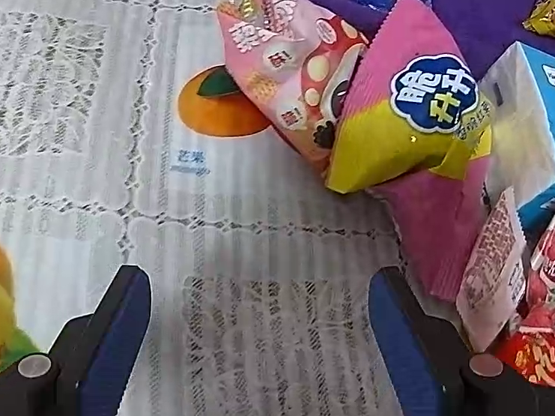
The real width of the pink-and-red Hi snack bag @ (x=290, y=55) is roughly 6.2 cm.
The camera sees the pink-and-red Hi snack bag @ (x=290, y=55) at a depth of 17.8 cm.
